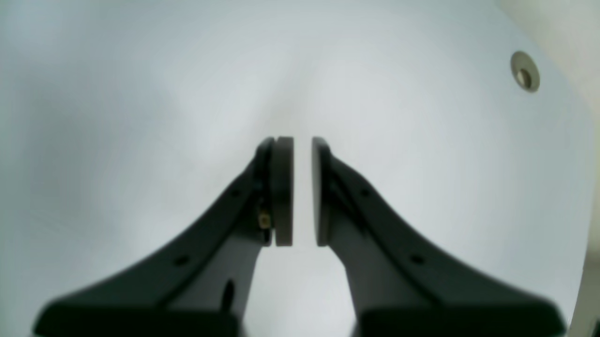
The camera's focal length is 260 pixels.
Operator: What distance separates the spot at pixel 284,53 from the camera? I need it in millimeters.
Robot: around 265 mm
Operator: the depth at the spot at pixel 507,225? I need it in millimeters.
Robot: around 334 mm
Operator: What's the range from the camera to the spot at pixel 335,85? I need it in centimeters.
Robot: around 28.0 cm
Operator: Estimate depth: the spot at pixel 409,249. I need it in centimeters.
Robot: around 6.1 cm
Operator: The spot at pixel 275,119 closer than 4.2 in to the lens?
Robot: nope
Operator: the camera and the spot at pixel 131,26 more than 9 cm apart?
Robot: yep
